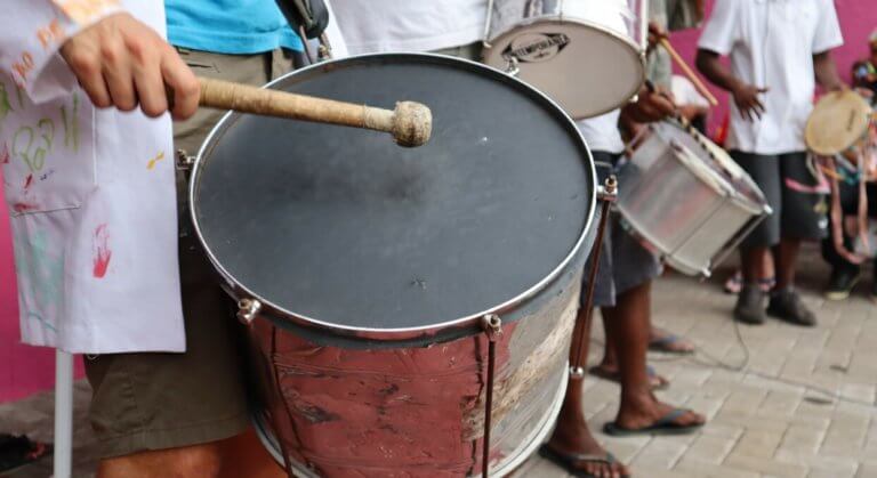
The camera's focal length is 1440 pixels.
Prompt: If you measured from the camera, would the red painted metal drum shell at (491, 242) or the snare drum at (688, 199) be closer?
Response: red painted metal drum shell

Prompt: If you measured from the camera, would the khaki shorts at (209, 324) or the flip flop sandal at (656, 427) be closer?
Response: khaki shorts

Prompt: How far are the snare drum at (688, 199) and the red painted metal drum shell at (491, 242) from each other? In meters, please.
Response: 1.5

